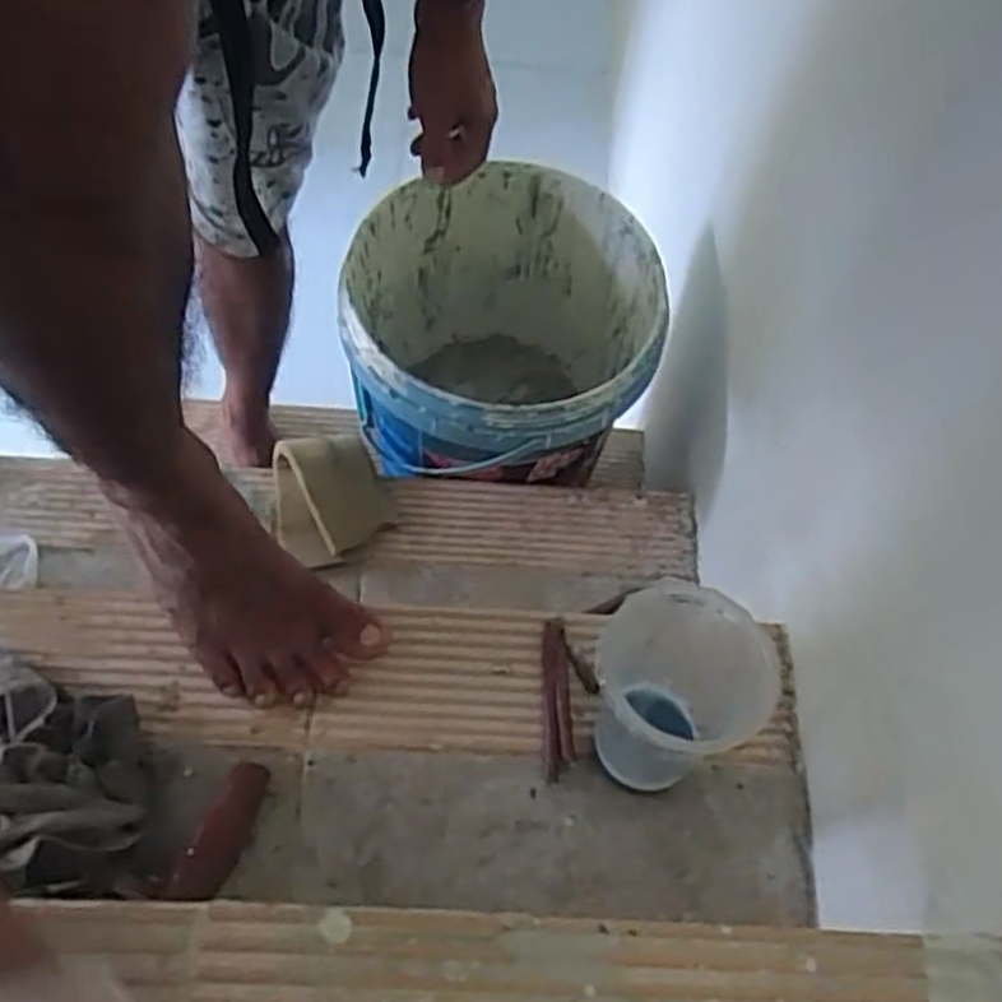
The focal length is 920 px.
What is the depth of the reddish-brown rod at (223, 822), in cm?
54.0
